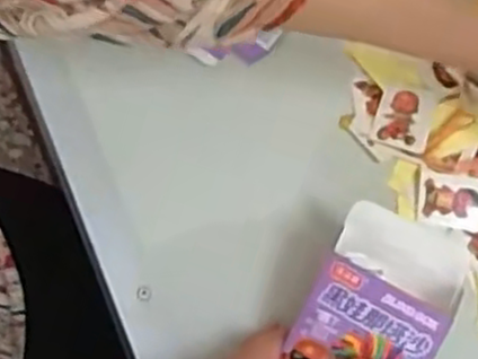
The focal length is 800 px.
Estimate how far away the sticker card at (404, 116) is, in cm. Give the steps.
Edge pixels: (421, 88), (401, 153)
Physical span ≈ 4.1 cm
Span in pixels = √((421 − 401)² + (153 − 88)²) = 68 px
Depth = focal length × physical span ÷ span in pixels = 800 × 4.1 ÷ 68 = 48.2 cm
